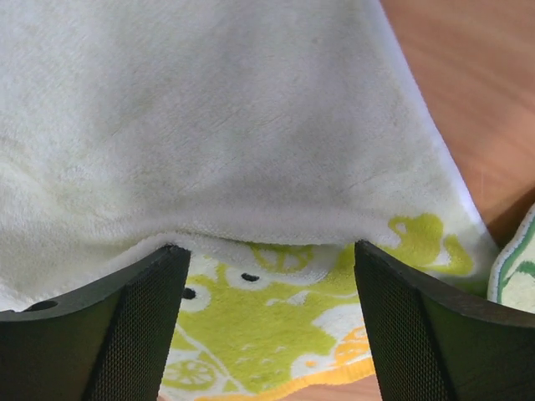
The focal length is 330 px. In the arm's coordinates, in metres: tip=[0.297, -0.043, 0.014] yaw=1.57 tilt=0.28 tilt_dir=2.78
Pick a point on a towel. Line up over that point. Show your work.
Towel: pixel (259, 135)
Going straight down, the gripper lands at: (270, 247)
Gap right in the picture ~ -0.004 m
Gap up in the picture ~ 0.054 m
Picture right, in the arm's axes = (cos(yaw), sin(yaw)) = (cos(1.57), sin(1.57)) = (0.001, 1.000)
Picture up, in the arm's axes = (-sin(yaw), cos(yaw)) = (-1.000, 0.001)
Move = gap right * picture right + gap up * picture up = -0.004 * (0.001, 1.000) + 0.054 * (-1.000, 0.001) = (-0.054, -0.004) m
Goal = tip + move = (0.297, -0.043) + (-0.054, -0.004) = (0.243, -0.047) m
Length of the move = sqrt((-0.054)**2 + (-0.004)**2) = 0.054 m
Already lined up (within 0.02 m)? 0.054 >= 0.02, so no
